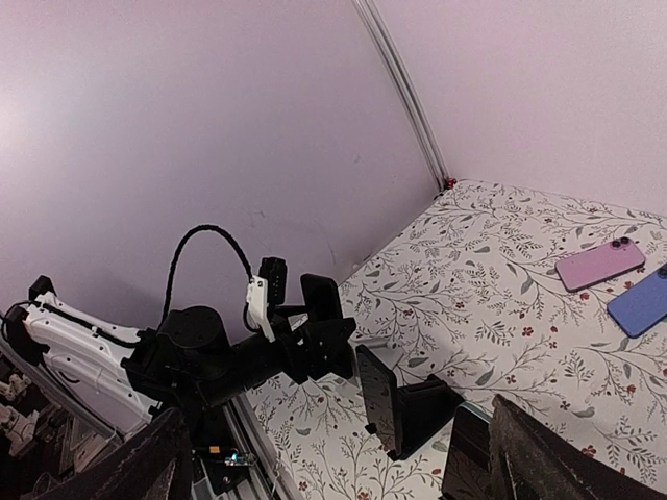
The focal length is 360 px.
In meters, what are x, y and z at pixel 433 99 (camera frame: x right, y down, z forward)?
(0.227, -0.342, 0.750)

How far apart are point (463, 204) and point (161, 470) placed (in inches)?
30.58

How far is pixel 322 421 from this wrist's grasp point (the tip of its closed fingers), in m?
0.45

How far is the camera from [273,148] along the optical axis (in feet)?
2.23

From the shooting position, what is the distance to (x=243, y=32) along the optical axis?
1.914 feet

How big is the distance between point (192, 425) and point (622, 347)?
0.60m

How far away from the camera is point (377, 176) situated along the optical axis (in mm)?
819

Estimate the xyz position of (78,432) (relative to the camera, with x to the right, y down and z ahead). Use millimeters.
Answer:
(-734, 531, 736)

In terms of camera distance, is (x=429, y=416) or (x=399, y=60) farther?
(x=399, y=60)

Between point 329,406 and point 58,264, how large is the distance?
1.786 feet

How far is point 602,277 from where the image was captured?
0.42 m

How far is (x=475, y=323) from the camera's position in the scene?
501mm

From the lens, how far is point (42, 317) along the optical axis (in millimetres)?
346

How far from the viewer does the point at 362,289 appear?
701mm

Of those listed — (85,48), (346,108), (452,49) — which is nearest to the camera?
(85,48)

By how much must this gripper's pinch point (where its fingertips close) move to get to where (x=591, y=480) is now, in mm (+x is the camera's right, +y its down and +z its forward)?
(50, -6, -46)

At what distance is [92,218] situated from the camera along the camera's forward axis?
537 millimetres

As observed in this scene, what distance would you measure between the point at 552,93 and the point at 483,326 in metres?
0.42

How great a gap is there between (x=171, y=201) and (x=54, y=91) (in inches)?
12.26

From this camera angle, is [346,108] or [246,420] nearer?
[246,420]

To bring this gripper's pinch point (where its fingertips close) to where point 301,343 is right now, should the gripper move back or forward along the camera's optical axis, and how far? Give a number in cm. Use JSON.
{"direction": "forward", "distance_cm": 30.7}

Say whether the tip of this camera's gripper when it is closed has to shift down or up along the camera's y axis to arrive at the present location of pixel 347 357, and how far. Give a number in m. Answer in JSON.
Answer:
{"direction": "down", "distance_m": 0.089}

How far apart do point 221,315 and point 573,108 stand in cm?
78.4

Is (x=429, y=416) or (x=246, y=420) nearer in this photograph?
(x=429, y=416)

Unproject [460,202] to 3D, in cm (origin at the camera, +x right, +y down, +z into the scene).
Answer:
(28.7, -10.3, 77.5)

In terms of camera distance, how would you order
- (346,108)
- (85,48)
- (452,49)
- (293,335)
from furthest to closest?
(346,108) → (452,49) → (85,48) → (293,335)

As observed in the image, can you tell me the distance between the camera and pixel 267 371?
392 mm
